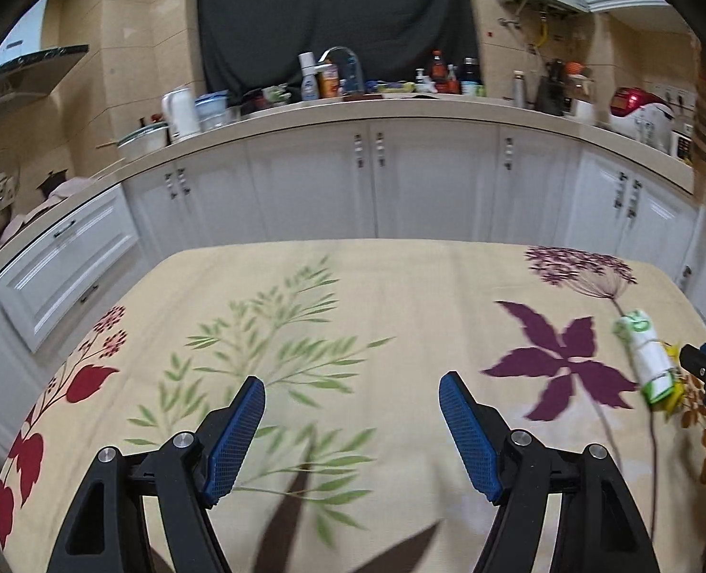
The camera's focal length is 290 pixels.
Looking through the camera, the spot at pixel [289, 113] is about 83.9 centimetres away.
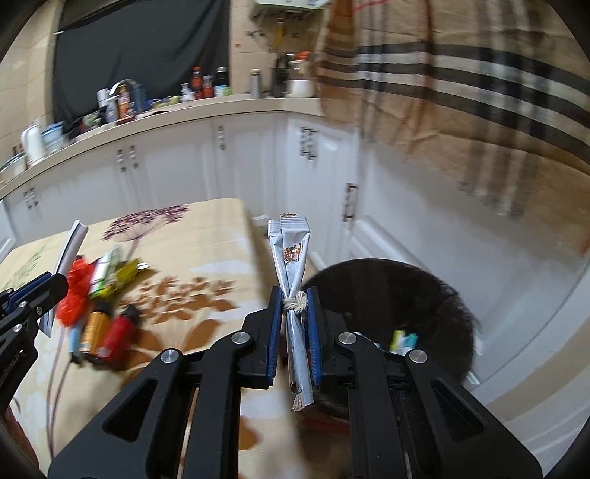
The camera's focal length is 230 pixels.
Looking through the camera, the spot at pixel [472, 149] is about 22.0 centimetres away.
